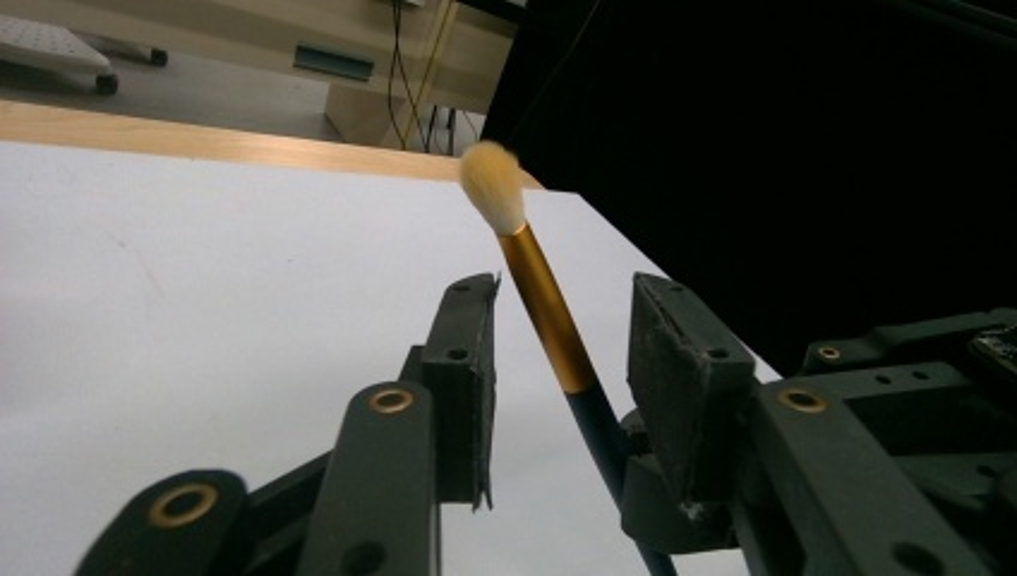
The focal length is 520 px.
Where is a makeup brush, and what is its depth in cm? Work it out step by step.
Position in the image: (488, 164)
Opposite edges: (475, 144), (626, 457)
Size in pixels = √((626 - 475)² + (457 - 144)²) = 348 px
Actual size ≈ 6.3 cm
Depth = focal length · actual size / size in pixels = 520 · 6.3 / 348 = 9.4 cm
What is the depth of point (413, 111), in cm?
161.3
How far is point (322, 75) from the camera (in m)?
1.39
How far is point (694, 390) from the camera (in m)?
0.08
